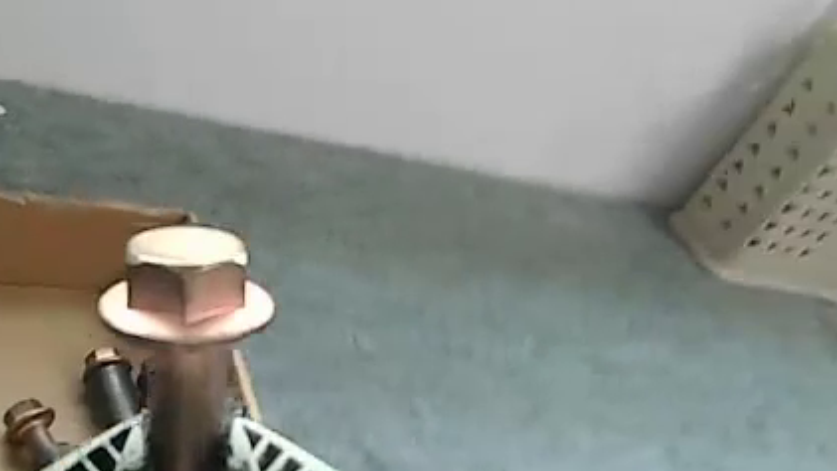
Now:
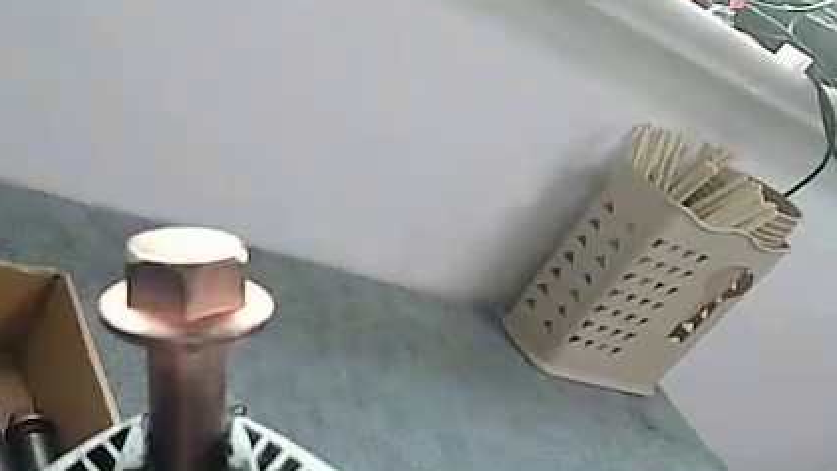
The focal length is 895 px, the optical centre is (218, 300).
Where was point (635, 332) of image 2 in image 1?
[828, 233]
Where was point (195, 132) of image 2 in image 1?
[329, 42]
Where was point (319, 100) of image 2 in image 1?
out of view
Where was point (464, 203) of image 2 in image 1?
[632, 98]
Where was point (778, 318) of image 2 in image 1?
out of view
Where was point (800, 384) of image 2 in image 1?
out of view
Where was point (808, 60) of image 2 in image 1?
out of view
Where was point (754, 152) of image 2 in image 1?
out of view
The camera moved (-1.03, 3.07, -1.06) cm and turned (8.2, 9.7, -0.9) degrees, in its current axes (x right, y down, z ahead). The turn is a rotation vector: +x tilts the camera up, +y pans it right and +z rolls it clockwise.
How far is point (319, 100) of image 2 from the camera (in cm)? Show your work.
Same point in image 1: out of view, so can't triangulate
Depth ≈ 56.7 cm
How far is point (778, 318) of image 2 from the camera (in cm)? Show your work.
Same point in image 1: out of view, so can't triangulate
Depth ≈ 87.6 cm
